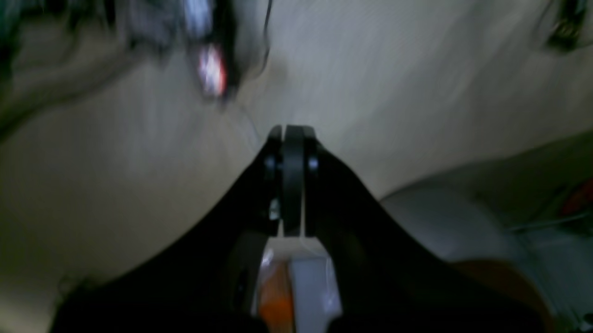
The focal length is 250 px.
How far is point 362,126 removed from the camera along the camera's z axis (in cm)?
25.4

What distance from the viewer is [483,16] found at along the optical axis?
0.202 meters

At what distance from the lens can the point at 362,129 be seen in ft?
0.837

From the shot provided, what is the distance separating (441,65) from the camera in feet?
0.736

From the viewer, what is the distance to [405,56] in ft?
0.710

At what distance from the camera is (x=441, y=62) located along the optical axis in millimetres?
222

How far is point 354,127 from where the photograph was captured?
0.253 m

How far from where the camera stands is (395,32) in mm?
203
